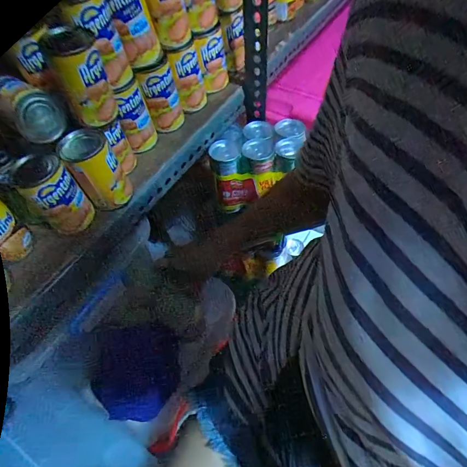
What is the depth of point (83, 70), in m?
0.33
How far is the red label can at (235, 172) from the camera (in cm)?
55.4
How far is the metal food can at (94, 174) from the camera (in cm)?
38.8
